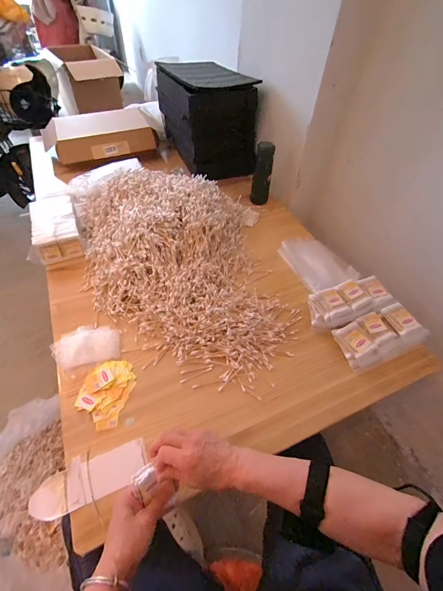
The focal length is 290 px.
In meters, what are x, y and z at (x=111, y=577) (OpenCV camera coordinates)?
(-0.129, 0.331, 0.343)

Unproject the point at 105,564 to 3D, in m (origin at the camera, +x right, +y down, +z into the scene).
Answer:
(-0.140, 0.325, 0.353)

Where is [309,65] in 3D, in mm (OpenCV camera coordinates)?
(213, -554, 705)

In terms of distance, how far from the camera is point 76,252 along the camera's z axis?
786mm

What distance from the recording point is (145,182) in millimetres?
834

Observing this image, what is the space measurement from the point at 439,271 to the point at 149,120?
121.2cm

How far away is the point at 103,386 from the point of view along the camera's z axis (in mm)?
578

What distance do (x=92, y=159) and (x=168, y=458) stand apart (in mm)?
1105

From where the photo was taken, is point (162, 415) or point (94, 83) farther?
point (94, 83)

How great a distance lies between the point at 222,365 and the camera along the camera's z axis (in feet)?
2.008

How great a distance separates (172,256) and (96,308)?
221mm

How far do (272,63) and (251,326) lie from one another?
0.732m

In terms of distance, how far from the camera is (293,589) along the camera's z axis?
442mm

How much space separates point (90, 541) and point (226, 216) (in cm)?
73.9

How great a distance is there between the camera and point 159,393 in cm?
58.0

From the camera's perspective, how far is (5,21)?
5.874 feet

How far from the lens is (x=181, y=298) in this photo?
0.660 meters

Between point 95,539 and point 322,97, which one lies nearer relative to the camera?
point 95,539

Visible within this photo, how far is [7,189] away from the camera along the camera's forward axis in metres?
1.621

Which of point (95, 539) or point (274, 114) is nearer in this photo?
point (95, 539)

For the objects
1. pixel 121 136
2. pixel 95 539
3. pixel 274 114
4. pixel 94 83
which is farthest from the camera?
pixel 94 83

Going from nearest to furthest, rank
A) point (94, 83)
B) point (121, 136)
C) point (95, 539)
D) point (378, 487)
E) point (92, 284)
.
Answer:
point (378, 487) → point (95, 539) → point (92, 284) → point (121, 136) → point (94, 83)

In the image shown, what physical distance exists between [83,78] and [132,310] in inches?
85.78
